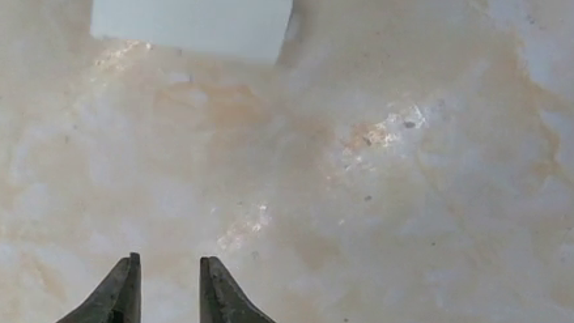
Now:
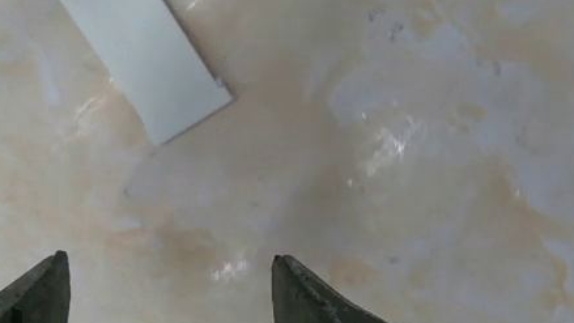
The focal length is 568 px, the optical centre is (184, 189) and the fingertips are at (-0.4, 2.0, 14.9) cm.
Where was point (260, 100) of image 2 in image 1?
out of view
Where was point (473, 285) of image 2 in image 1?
[476, 153]
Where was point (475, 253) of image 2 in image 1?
[480, 122]
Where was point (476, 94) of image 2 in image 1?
out of view
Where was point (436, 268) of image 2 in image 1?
[445, 135]
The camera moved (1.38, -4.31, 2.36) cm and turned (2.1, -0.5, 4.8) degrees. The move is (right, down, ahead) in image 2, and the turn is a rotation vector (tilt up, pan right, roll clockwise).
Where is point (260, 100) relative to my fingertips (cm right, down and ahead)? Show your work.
Same point in image 1: out of view, so can't triangulate
Depth by eye ≈ 15.9 cm
Right of the camera = (x − centre x) × depth / focal length = (260 − 184) × 15.9 / 568 = 2.1 cm
Down from the camera = (y − centre y) × depth / focal length = (100 − 189) × 15.9 / 568 = -2.5 cm
From the fingertips = (right, down, depth) − fingertips = (2.1, -2.5, 15.9) − (-0.4, 2.0, 14.9) = (2.5, -4.5, 1.0) cm
Between the fingers? no
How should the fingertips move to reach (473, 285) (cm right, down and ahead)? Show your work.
Same point in image 1: (476, 153)
Lens distortion: small
With the camera's turn undone = (476, 153) rotated by (-2.1, 0.5, -4.8) degrees = (478, 149)
Shift in y = 149 − 285 = -136 px
Pixels from centre = 149 − 189 = -40 px
Depth = (focal length × move down − pixels from centre × move ahead) / shift = (568 × (-4.31) − (-40) × 2.36) / (-136) = (-2448.08 − (-94.4)) / (-136) = -2353.68 / (-136) = 17.3 cm
Right of the camera = (x − centre x) × depth / focal length = (473 − 184) × 17.3 / 568 = 8.8 cm
Down from the camera = (y − centre y) × depth / focal length = (285 − 189) × 17.3 / 568 = 2.9 cm
From the fingertips = (right, down, depth) − fingertips = (8.8, 2.9, 17.3) − (-0.4, 2.0, 14.9) = (9.2, 0.9, 2.4) cm
Between the fingers? no
